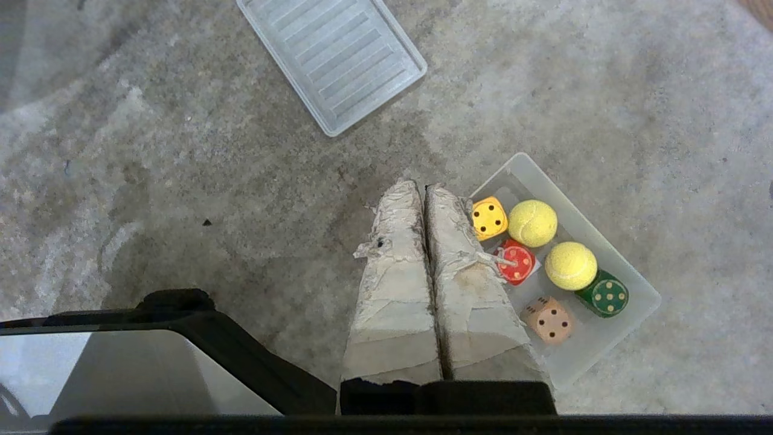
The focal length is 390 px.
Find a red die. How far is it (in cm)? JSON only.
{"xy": [514, 252], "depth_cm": 51.1}
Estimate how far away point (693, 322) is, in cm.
54.9
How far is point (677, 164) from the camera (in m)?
0.555
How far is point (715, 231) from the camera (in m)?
0.550
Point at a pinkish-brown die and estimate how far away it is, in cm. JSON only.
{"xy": [546, 316], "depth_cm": 51.0}
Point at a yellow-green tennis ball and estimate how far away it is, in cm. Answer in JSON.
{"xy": [532, 218], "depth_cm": 50.7}
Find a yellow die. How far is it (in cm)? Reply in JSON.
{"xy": [490, 218], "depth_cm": 51.5}
